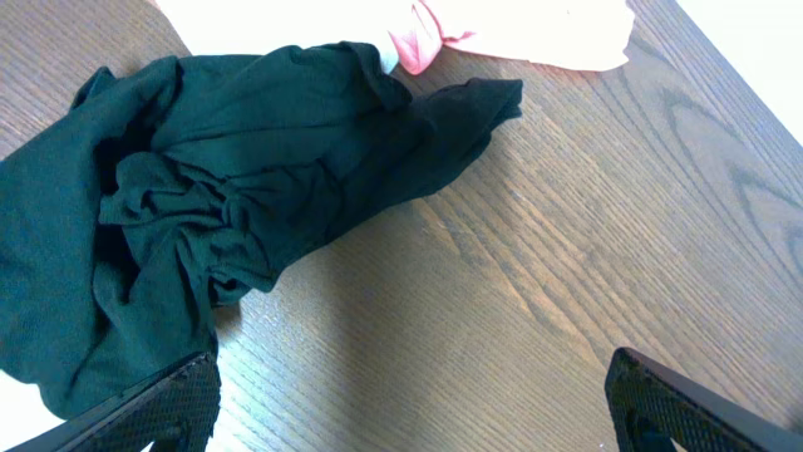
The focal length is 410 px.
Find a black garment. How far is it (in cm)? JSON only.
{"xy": [218, 158], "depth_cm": 19.5}
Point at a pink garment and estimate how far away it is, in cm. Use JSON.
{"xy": [565, 33], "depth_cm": 32.8}
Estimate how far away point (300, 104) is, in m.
0.21
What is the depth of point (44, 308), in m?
0.16
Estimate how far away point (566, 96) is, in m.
0.34
